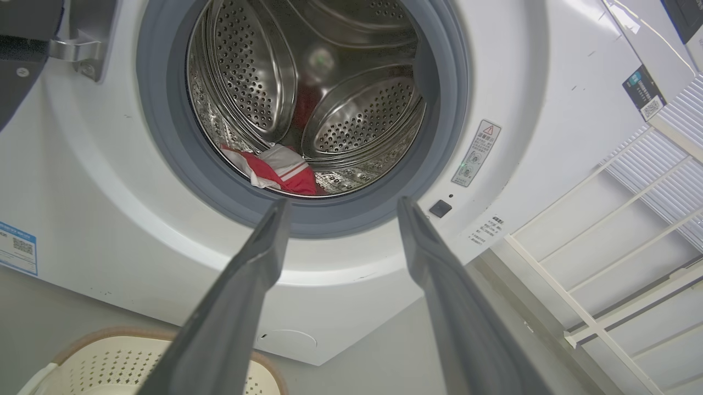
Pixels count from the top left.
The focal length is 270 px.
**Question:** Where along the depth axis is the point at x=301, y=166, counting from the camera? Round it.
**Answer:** Roughly 50 centimeters

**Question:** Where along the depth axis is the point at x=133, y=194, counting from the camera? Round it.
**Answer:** Roughly 33 centimeters

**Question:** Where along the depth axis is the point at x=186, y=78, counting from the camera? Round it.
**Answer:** Roughly 33 centimeters

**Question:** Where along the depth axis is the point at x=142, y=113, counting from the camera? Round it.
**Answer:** Roughly 28 centimeters

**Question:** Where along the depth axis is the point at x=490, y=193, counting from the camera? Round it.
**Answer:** Roughly 33 centimeters

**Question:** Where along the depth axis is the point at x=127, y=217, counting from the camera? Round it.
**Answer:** Roughly 32 centimeters

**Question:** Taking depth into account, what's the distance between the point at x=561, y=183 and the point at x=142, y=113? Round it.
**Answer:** Roughly 48 centimeters

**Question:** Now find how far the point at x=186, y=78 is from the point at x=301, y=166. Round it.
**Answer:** Roughly 22 centimeters

